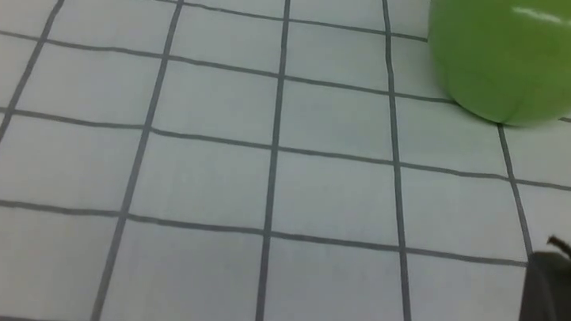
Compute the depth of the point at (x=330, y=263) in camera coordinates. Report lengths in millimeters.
240 mm.
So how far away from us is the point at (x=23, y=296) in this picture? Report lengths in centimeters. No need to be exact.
22 cm.
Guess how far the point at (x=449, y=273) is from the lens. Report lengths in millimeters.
245 mm.
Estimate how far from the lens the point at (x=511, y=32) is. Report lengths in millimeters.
258 mm.
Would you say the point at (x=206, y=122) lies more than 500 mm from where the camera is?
No.
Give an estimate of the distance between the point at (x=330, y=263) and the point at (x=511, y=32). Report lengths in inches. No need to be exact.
4 in.
